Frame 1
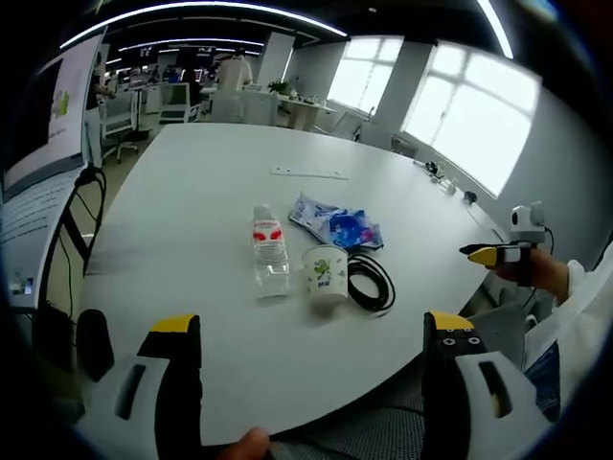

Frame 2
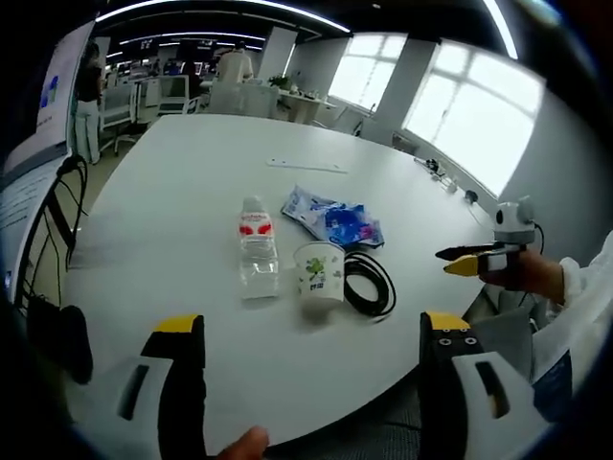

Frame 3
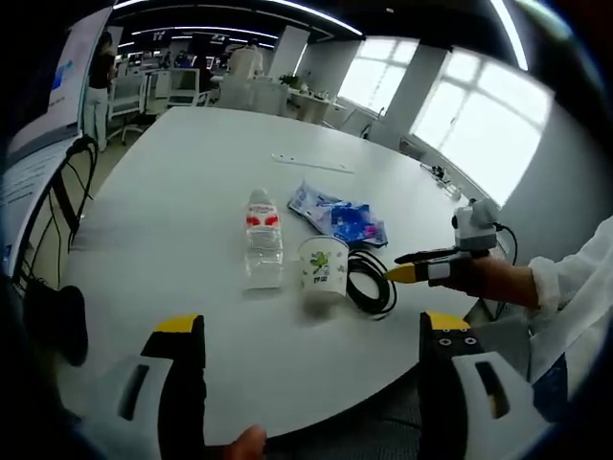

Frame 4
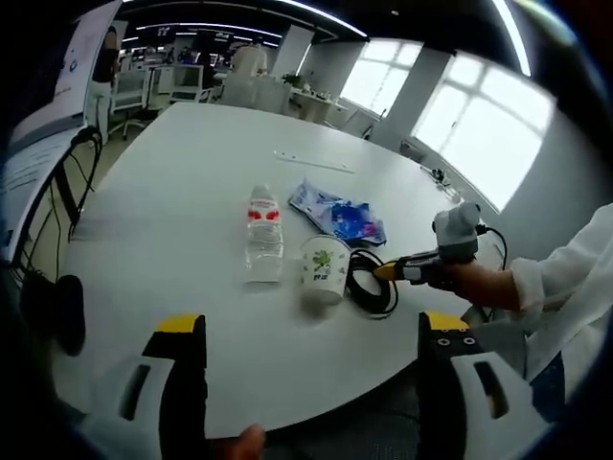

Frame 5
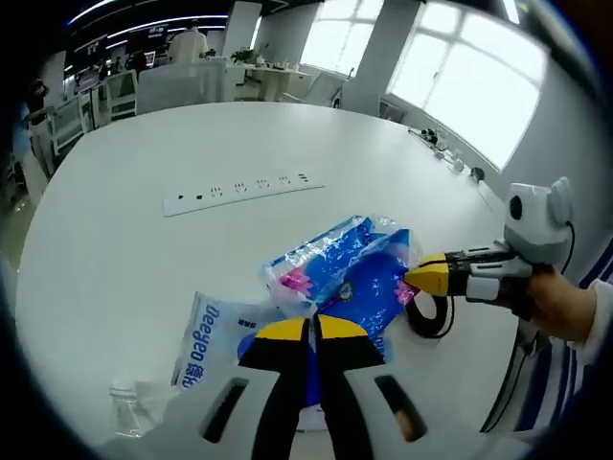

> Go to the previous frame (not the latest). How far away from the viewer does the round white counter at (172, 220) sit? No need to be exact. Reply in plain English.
The round white counter at (172, 220) appears at a camera distance of 265 millimetres.
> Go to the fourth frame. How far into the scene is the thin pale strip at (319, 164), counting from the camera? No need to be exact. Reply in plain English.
The thin pale strip at (319, 164) sits 620 millimetres from the camera.
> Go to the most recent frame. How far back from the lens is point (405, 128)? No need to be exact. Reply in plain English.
In camera coordinates, point (405, 128) has a depth of 1200 millimetres.
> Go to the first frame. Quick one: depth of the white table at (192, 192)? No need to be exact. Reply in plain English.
Along the camera's viewing axis, the white table at (192, 192) is 406 millimetres out.
